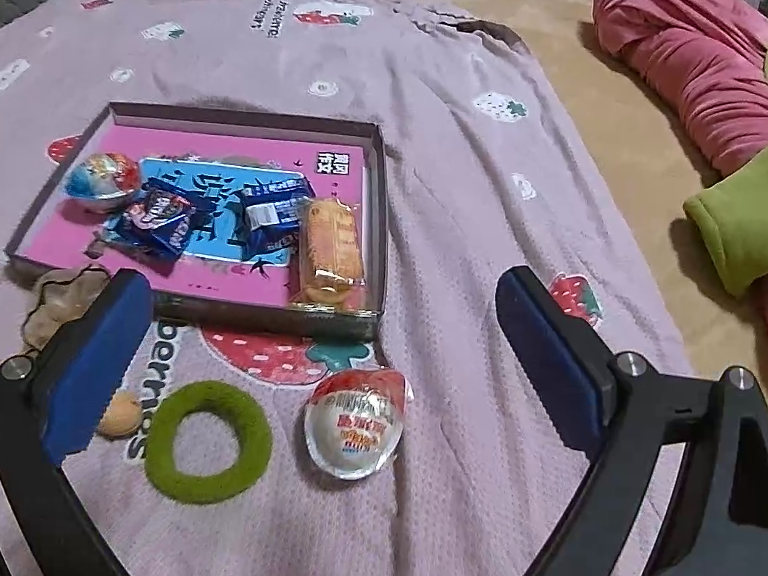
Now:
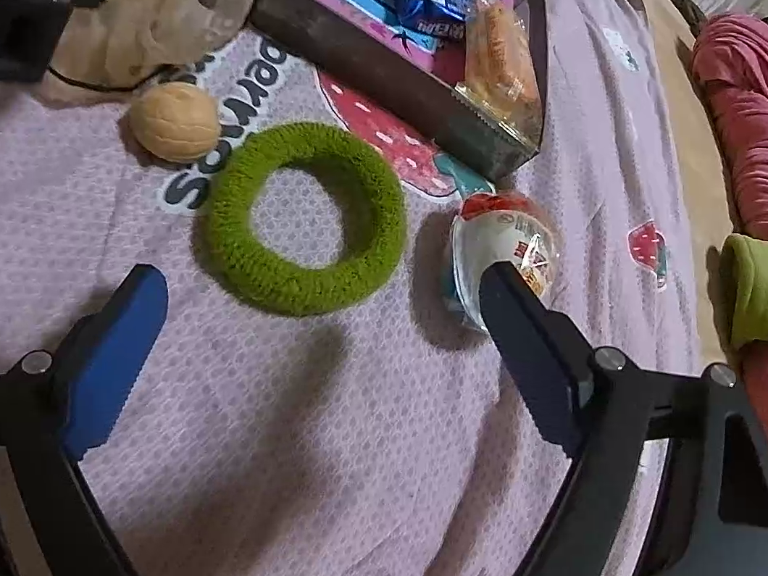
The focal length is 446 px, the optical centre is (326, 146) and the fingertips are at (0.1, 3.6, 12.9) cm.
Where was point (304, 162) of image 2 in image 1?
[199, 409]
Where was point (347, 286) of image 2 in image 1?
[245, 476]
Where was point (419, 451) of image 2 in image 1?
[334, 561]
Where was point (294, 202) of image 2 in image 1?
[201, 434]
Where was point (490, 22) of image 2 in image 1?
[307, 231]
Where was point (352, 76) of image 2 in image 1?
[225, 323]
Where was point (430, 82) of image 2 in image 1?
[270, 310]
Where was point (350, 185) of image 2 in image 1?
[231, 414]
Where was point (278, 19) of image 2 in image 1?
[160, 307]
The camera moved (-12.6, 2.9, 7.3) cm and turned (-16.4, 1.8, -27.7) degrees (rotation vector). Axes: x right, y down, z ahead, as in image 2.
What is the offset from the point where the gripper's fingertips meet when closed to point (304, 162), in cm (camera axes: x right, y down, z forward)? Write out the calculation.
In image 1: (199, 409)
Lens distortion: too large to triangulate
Depth ≈ 18.0 cm
Right of the camera = (x − centre x) × depth ÷ focal length = (304 − 326) × 18.0 ÷ 446 = -0.9 cm
Down from the camera = (y − centre y) × depth ÷ focal length = (162 − 146) × 18.0 ÷ 446 = 0.6 cm
Offset = (right, down, depth) − fingertips = (-0.9, 0.6, 18.0) − (0.1, 3.6, 12.9) = (-1.0, -3.0, 5.1) cm
Between the fingers? no
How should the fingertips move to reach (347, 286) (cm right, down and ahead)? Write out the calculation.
In image 1: (245, 476)
Lens distortion: too large to triangulate
Depth ≈ 14.7 cm
Right of the camera ≈ 0.7 cm
Down from the camera ≈ 4.8 cm
Offset = (right, down, depth) − fingertips = (0.7, 4.8, 14.7) − (0.1, 3.6, 12.9) = (0.6, 1.2, 1.8) cm
Between the fingers? maybe
